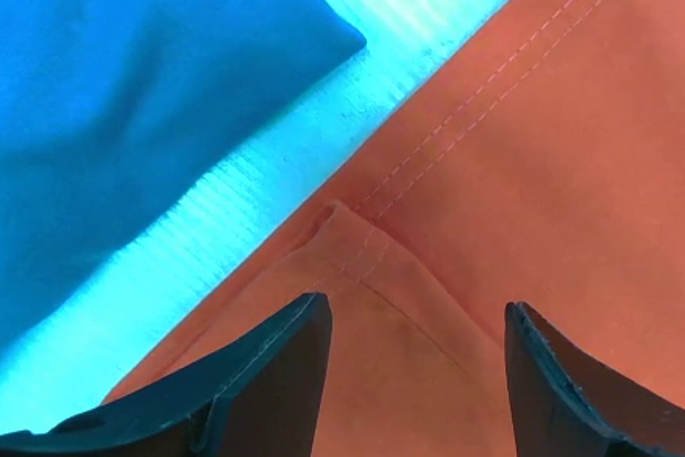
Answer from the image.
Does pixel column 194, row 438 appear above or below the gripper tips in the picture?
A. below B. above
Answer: A
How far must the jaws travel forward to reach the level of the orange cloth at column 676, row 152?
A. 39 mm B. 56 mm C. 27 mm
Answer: B
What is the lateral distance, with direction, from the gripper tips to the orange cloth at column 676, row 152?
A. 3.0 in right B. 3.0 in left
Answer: A
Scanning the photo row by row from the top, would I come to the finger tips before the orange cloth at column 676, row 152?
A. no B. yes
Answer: A
